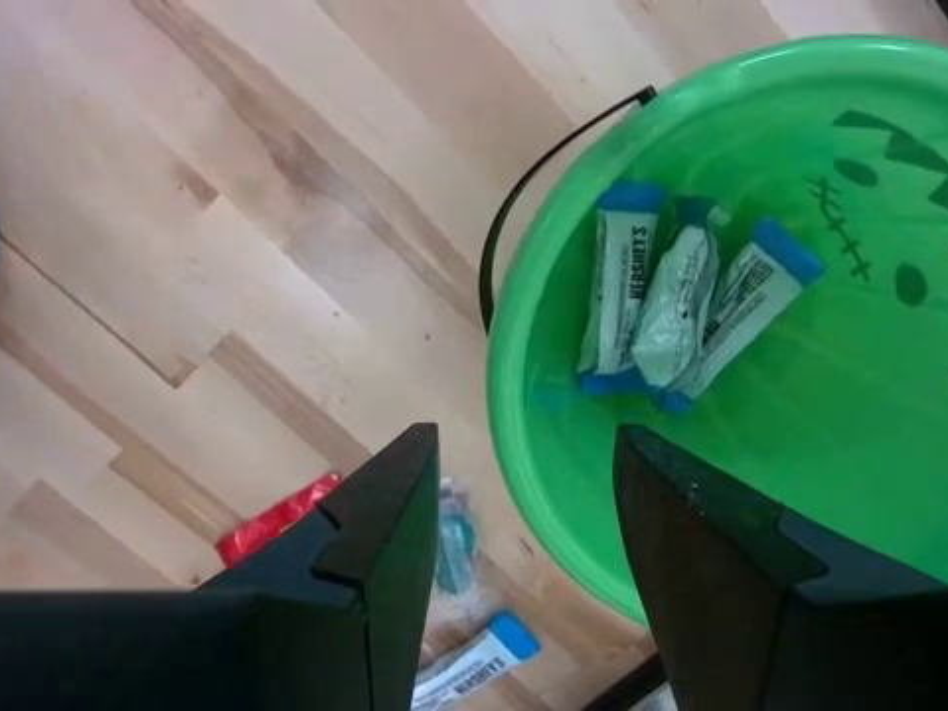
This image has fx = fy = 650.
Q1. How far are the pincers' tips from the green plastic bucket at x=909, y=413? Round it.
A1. Roughly 18 centimetres.

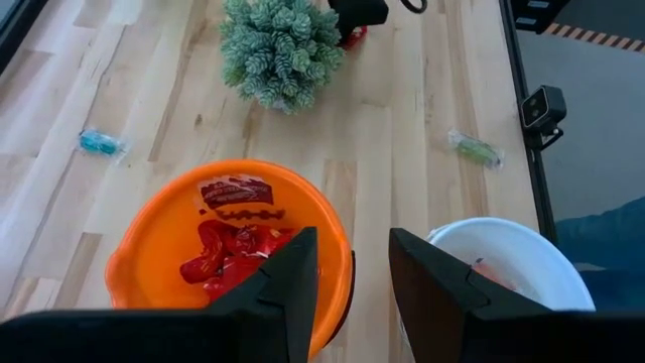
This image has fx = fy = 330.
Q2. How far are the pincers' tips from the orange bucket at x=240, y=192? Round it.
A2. Roughly 20 centimetres.

